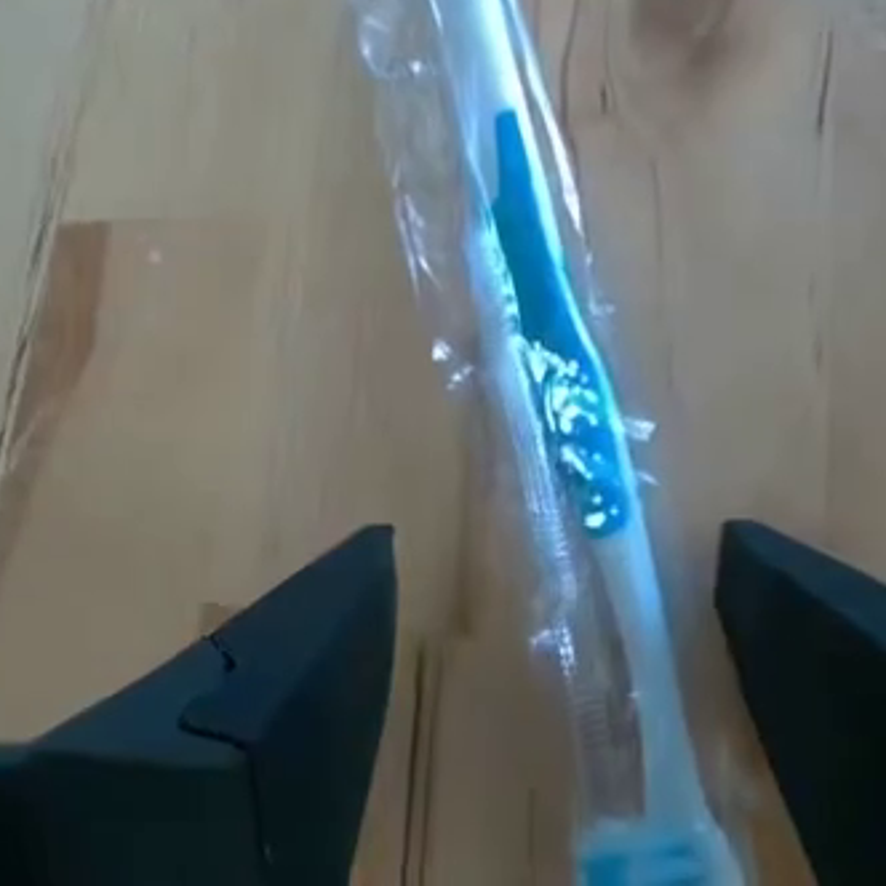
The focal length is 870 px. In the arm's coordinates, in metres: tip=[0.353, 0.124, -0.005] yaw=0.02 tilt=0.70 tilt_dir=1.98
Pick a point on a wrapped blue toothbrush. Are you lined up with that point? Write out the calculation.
Wrapped blue toothbrush: pixel (543, 406)
Spot straight below the gripper: (576, 554)
Offset right in the picture ≈ -0.004 m
Offset up in the picture ≈ 0.019 m
Picture right, in the arm's axes = (cos(yaw), sin(yaw)) = (cos(0.02), sin(0.02)) = (1.000, 0.020)
Picture up, in the arm's axes = (-sin(yaw), cos(yaw)) = (-0.020, 1.000)
Move = offset right × picture right + offset up × picture up = -0.004 × (1.000, 0.020) + 0.019 × (-0.020, 1.000) = (-0.004, 0.019) m
New position = tip + move = (0.353, 0.124) + (-0.004, 0.019) = (0.349, 0.143) m
Distance to move = √((-0.004)² + 0.019²) = 0.019 m
Lined up (within 0.02 m)? 0.019 < 0.02, so yes
